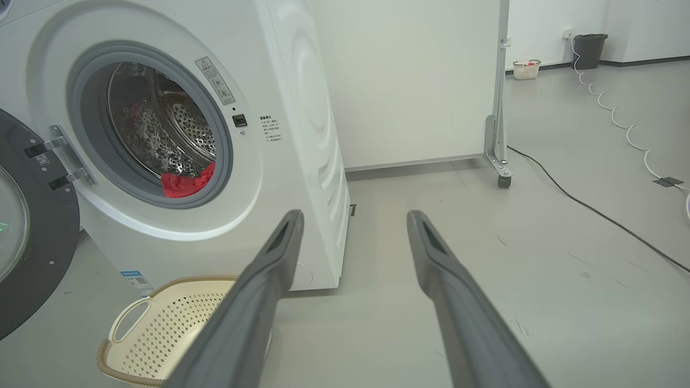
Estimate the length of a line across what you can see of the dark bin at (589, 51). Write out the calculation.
Real span ~ 21.5 cm
Endpoints: (574, 50), (601, 52)
Span in pixels = sqrt((601 - 574)**2 + (52 - 50)**2) = 27 px
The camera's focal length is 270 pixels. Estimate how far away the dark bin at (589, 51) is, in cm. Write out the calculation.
Distance from the camera = focal length * real span / span in pixels = 270 * 21.5 / 27 = 215.0 cm
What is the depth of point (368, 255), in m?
0.76
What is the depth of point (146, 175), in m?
0.60
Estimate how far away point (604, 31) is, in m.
2.17
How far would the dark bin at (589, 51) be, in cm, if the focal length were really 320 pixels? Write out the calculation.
Distance from the camera = focal length * real span / span in pixels = 320 * 21.5 / 27 = 254.8 cm
